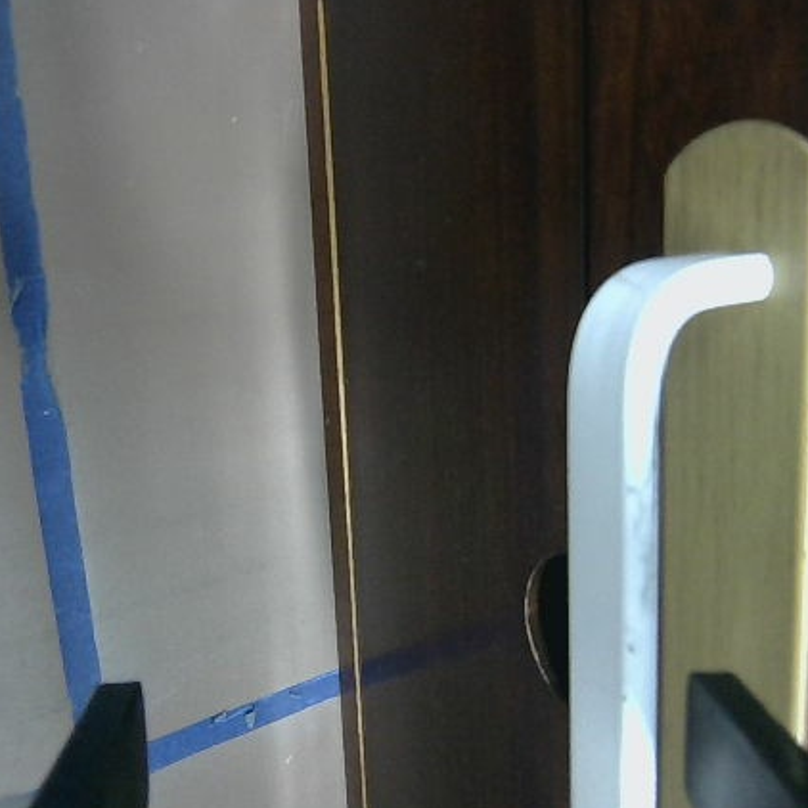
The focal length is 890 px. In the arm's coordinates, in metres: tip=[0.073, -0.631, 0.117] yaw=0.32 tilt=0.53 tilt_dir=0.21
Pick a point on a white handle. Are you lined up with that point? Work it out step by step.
White handle: pixel (634, 316)
Spot straight below the gripper: (168, 511)
Gap right in the picture: about 0.024 m
Gap up in the picture: about 0.070 m
Picture right, in the arm's axes = (cos(yaw), sin(yaw)) = (cos(0.32), sin(0.32)) = (0.949, 0.315)
Picture up, in the arm's axes = (-sin(yaw), cos(yaw)) = (-0.315, 0.949)
Move = gap right * picture right + gap up * picture up = 0.024 * (0.949, 0.315) + 0.070 * (-0.315, 0.949) = (0.001, 0.074) m
New position = tip + move = (0.073, -0.631) + (0.001, 0.074) = (0.074, -0.557) m
Length of the move = sqrt(0.001^2 + 0.074^2) = 0.074 m
Lined up (within 0.02 m)? 0.074 >= 0.02, so no
